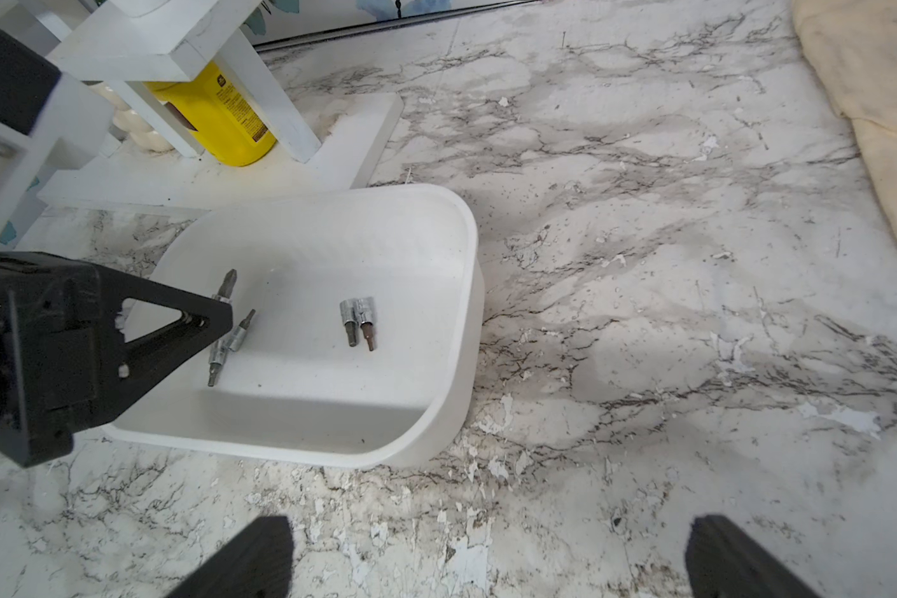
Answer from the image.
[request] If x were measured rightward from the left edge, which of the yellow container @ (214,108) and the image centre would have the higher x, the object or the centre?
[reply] the centre
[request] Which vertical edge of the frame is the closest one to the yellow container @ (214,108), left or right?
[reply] left
